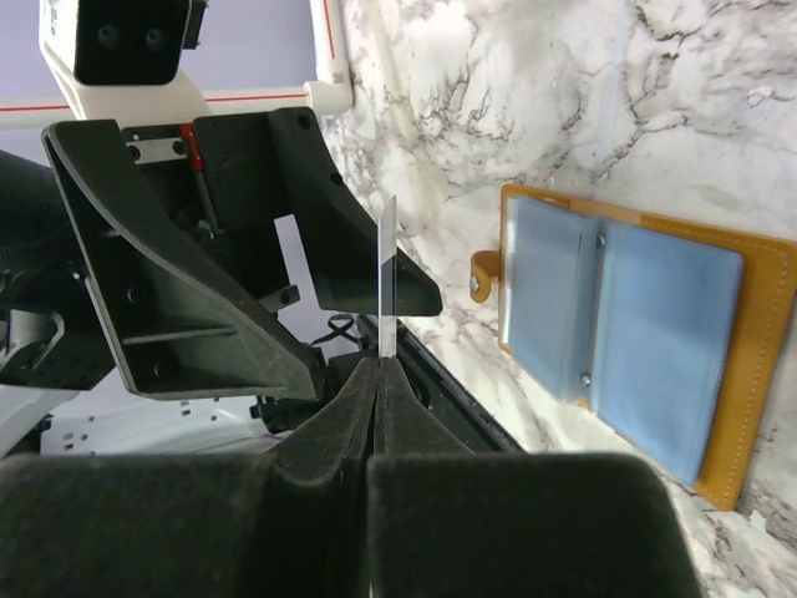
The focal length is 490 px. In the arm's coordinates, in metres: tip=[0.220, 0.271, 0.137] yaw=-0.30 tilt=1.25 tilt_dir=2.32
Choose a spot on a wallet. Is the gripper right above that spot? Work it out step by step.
Wallet: at (645, 318)
Spot straight below the gripper: (664, 310)
Offset right in the picture ≈ -0.008 m
Offset up in the picture ≈ -0.007 m
Picture right, in the arm's axes = (cos(yaw), sin(yaw)) = (cos(-0.30), sin(-0.30)) = (0.955, -0.296)
Picture up, in the arm's axes = (-sin(yaw), cos(yaw)) = (0.296, 0.955)
Move = offset right · picture right + offset up · picture up = -0.008 · (0.955, -0.296) + (-0.007) · (0.296, 0.955) = (-0.010, -0.004) m
New position = tip + move = (0.220, 0.271) + (-0.010, -0.004) = (0.210, 0.267) m
Distance to move = √((-0.010)² + (-0.004)²) = 0.011 m
Lined up (within 0.02 m)? 0.011 < 0.02, so yes
